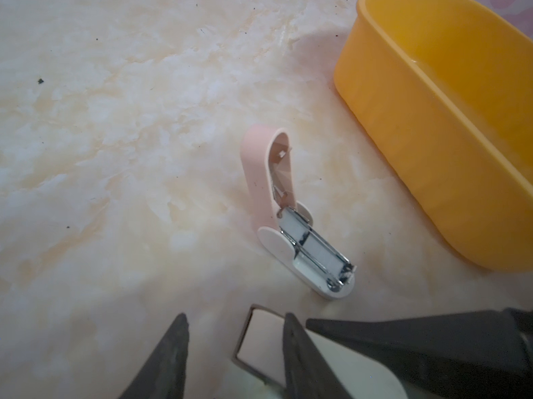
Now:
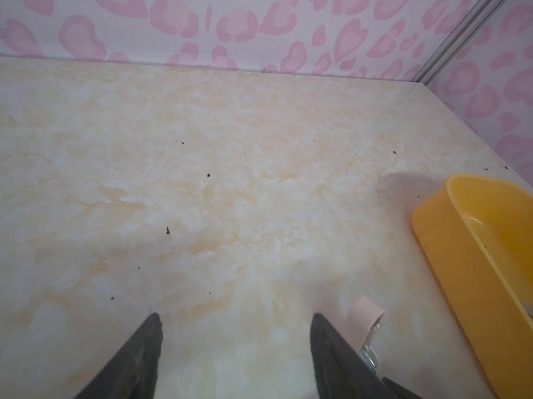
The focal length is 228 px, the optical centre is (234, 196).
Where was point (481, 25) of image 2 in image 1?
out of view
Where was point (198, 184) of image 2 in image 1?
[25, 97]
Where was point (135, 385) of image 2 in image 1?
on the gripper
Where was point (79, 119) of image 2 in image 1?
out of view
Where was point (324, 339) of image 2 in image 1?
on the gripper
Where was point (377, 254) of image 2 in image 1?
[298, 108]
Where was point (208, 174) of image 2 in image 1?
[40, 80]
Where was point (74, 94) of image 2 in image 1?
out of view
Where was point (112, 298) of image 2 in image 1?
out of view
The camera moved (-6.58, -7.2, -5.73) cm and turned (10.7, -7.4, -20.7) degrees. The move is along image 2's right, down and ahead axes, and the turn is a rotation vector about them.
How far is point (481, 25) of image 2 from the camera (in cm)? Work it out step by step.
In image 1: out of view, so can't triangulate
Depth by eye ≈ 50.8 cm
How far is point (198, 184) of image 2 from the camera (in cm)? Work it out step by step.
In image 1: (25, 97)
Lens distortion: small, but non-square pixels can throw off triangulation
Depth by eye ≈ 26.5 cm
